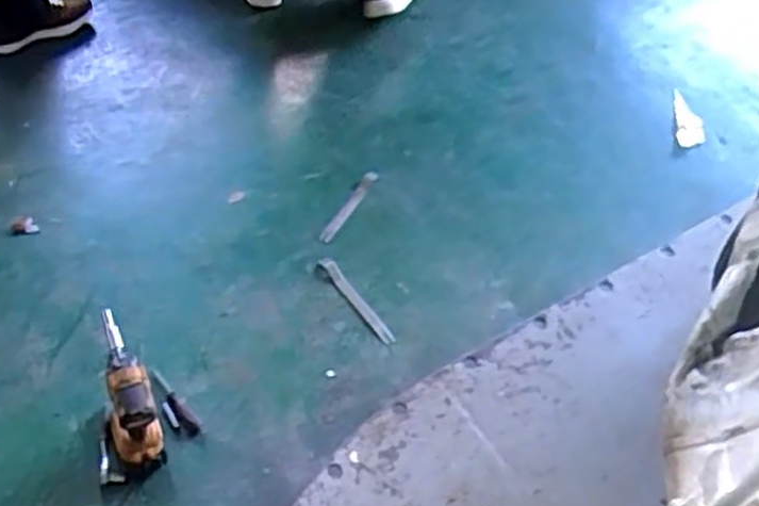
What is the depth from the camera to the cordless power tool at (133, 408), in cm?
136.6
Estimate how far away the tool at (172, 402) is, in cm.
150.1
